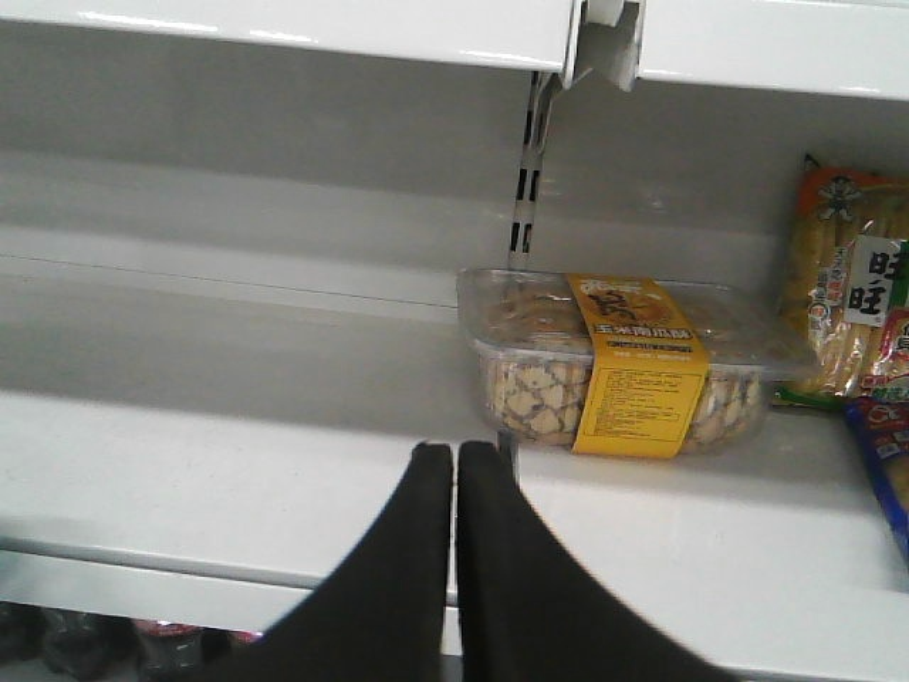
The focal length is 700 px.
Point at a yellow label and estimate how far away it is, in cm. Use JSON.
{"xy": [625, 363], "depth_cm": 44.9}
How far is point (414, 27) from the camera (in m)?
0.26
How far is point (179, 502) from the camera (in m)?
0.42
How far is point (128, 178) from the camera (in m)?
0.67
